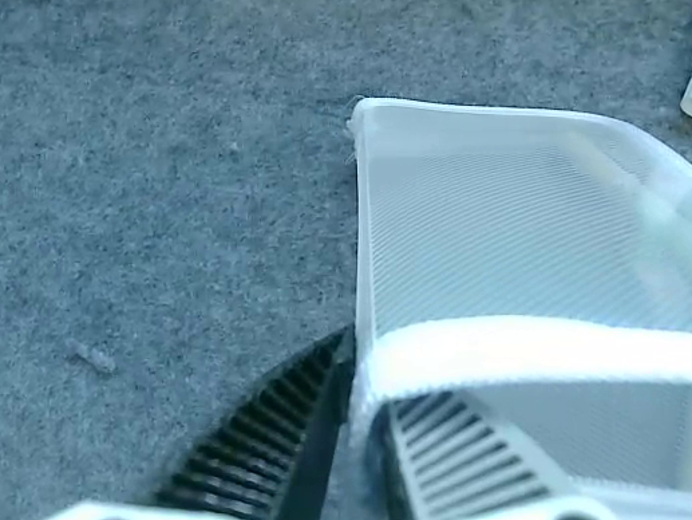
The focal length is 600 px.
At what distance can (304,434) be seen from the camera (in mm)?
102

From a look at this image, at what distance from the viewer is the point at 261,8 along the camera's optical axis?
1.061ft

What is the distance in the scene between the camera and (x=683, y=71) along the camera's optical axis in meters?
0.27

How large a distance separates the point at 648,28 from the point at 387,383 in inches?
10.04

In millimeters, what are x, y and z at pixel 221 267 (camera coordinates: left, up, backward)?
(61, -4, -301)

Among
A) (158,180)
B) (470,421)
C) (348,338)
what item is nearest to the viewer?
(470,421)

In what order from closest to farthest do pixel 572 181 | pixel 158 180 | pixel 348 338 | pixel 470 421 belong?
pixel 470 421
pixel 348 338
pixel 572 181
pixel 158 180

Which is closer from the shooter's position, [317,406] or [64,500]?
[317,406]

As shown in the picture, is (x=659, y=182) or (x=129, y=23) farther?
(x=129, y=23)

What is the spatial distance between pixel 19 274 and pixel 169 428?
0.382 feet

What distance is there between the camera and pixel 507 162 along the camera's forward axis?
0.873ft

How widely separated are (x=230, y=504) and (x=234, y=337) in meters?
0.21

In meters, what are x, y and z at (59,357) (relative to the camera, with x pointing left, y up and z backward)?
(0.142, -0.048, -0.311)

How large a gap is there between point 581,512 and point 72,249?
299 millimetres

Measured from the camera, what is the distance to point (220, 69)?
0.32 meters

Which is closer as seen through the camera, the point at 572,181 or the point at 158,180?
the point at 572,181

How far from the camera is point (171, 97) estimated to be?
325 mm

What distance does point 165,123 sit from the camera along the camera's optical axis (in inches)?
12.70

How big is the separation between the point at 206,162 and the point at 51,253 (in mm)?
93

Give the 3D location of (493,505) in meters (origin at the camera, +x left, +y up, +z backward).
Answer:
(-0.021, -0.034, -0.084)

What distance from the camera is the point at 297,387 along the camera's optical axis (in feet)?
0.38

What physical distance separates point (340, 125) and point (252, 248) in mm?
75

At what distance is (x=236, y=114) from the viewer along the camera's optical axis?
31.5 cm
